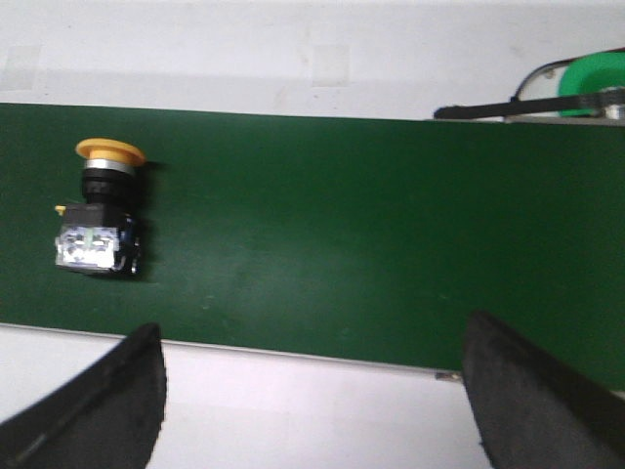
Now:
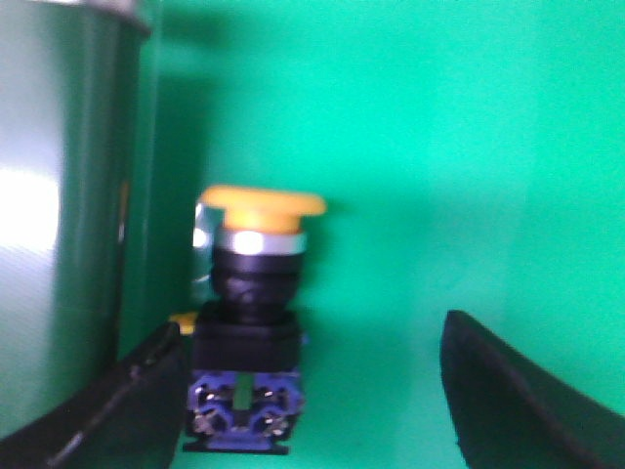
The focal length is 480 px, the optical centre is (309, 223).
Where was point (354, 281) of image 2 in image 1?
out of view
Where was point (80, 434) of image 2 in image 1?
on the gripper
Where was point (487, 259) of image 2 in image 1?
out of view
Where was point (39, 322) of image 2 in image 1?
out of view
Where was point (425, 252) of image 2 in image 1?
out of view
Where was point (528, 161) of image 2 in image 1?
out of view
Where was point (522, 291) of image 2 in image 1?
out of view
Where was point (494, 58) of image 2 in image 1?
out of view
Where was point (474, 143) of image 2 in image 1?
out of view
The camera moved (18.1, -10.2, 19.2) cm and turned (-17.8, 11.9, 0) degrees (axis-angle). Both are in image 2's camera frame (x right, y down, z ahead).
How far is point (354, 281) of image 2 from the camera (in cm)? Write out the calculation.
In image 1: out of view, so can't triangulate
Estimated depth ~ 17.8 cm
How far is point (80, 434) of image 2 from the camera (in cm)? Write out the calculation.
In image 1: it moves with the camera, so can't triangulate
Estimated depth ~ 7.0 cm
